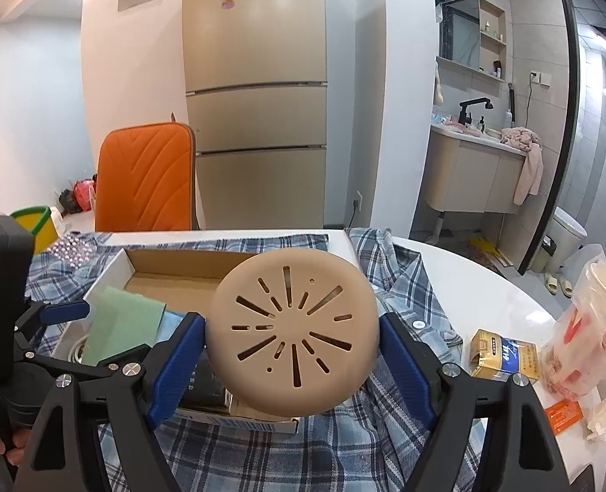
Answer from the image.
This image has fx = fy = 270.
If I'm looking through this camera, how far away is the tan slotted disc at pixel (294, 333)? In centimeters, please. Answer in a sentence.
Relative to the camera, the tan slotted disc at pixel (294, 333) sits at a depth of 10 cm.
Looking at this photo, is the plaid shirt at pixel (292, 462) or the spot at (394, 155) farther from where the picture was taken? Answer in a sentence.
Measured from the camera, the farther of the plaid shirt at pixel (292, 462) and the spot at (394, 155) is the spot at (394, 155).
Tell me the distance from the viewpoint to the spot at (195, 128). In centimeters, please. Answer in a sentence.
Looking through the camera, the spot at (195, 128) is about 87 cm away.
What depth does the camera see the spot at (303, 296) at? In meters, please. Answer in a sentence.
Relative to the camera, the spot at (303, 296) sits at a depth of 0.11 m.
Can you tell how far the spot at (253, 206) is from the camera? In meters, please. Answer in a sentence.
In this image, the depth of the spot at (253, 206) is roughly 1.08 m.
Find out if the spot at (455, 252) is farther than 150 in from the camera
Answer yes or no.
No.
